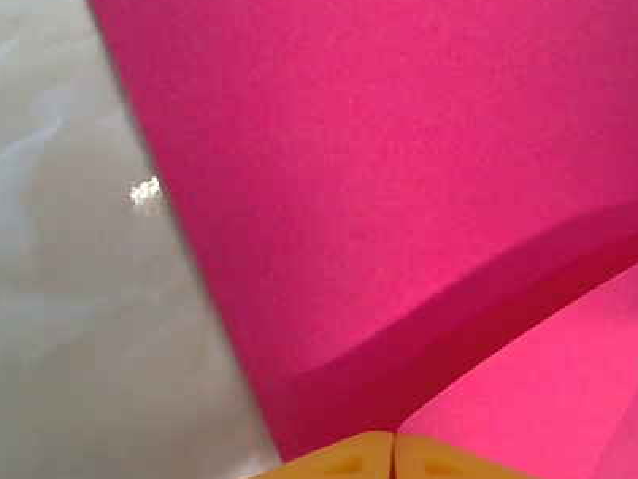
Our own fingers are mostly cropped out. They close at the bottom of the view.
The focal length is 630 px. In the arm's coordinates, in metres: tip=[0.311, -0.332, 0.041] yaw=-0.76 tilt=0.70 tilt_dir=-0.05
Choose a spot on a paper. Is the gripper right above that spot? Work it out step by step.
Paper: at (405, 67)
Where the gripper would land: (324, 420)
Offset right in the image ≈ 0.017 m
Offset up in the image ≈ 0.065 m
Image right, in the arm's axes = (cos(yaw), sin(yaw)) = (cos(-0.76), sin(-0.76)) = (0.725, -0.689)
Image up, in the arm's axes = (-sin(yaw), cos(yaw)) = (0.689, 0.725)
Move = offset right × image right + offset up × image up = 0.017 × (0.725, -0.689) + 0.065 × (0.689, 0.725) = (0.057, 0.035) m
Target = tip + move = (0.311, -0.332) + (0.057, 0.035) = (0.368, -0.297) m
Distance to move = √(0.057² + 0.035²) = 0.067 m
Lined up (within 0.02 m)? 0.067 ≥ 0.02, so no
